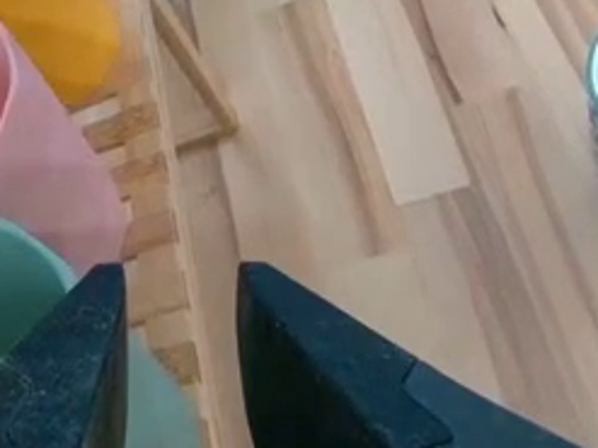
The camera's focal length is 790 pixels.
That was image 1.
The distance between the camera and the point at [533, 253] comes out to 43.6 cm.
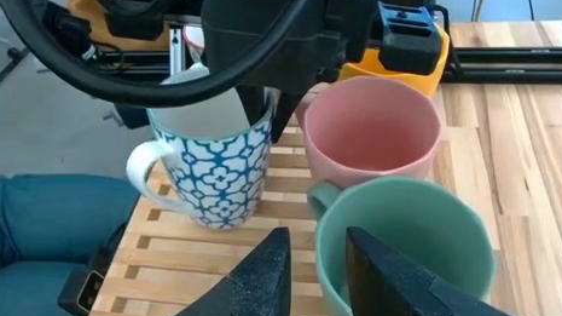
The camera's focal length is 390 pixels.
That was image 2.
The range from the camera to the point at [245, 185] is 28.2 cm.
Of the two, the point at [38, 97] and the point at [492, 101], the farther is the point at [38, 97].
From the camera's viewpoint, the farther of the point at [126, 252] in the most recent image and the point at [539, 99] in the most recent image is the point at [539, 99] in the most recent image.
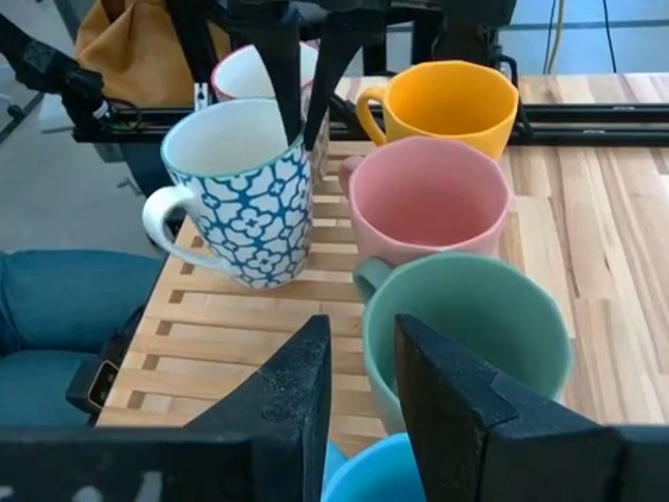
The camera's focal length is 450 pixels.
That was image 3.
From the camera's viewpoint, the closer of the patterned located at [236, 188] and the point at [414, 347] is the point at [414, 347].
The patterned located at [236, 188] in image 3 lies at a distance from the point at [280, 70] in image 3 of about 6.4 cm.
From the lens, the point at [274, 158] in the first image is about 49.8 cm away.
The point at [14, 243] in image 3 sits 172.0 cm from the camera.
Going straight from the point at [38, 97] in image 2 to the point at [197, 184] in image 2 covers 221.6 cm.
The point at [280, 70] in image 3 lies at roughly 22.1 cm from the camera.
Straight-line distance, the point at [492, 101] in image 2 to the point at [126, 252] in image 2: 57.7 cm.
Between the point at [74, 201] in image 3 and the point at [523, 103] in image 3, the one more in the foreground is the point at [523, 103] in image 3.
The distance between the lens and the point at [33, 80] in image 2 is 219.1 cm.
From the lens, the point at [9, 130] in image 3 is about 221.3 cm away.
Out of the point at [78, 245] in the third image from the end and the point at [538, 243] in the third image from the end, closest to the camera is the point at [78, 245] in the third image from the end.
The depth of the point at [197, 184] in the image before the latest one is 26.7 cm.
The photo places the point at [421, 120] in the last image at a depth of 34.2 cm.
